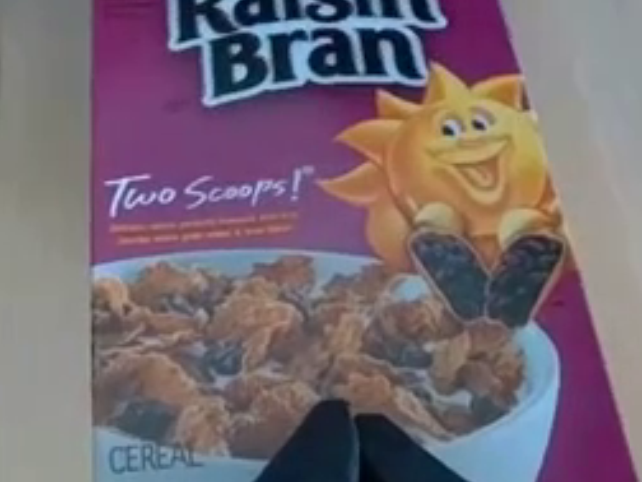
distance camera the spot at pixel column 633, row 470
I need it in centimeters. Roughly is fine. Reply in plain English.
=> Measured from the camera, the spot at pixel column 633, row 470 is 11 centimetres away.
Depth reading at the spot at pixel column 98, row 159, in centimeters? Roughly is fine. Reply in plain English.
=> The distance between the lens and the spot at pixel column 98, row 159 is 13 centimetres.
Which object lies further away from the lens, the spot at pixel column 424, row 409 or the spot at pixel column 492, row 123? Reply in plain English.
=> Measured from the camera, the farther of the spot at pixel column 424, row 409 and the spot at pixel column 492, row 123 is the spot at pixel column 492, row 123.
What is the distance between the camera and the spot at pixel column 110, row 445, in centimeters? Roughly is fine. Reply in plain English.
=> From the look of it, the spot at pixel column 110, row 445 is 11 centimetres from the camera.
Need depth of the spot at pixel column 363, row 187 from the camera. I need it in centimeters. Roughly is fine. Reply in plain English.
=> The spot at pixel column 363, row 187 is at a depth of 13 centimetres.
